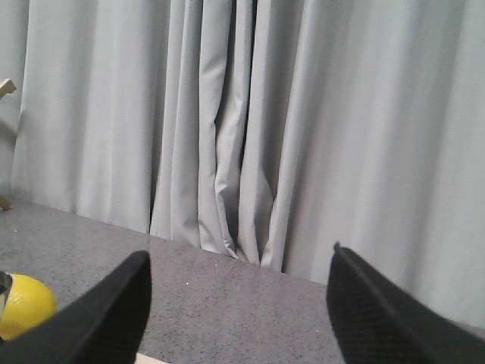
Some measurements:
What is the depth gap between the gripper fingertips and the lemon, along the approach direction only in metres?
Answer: 0.211 m.
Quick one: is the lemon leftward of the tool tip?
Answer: Yes.
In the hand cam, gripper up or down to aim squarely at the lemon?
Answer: Down.
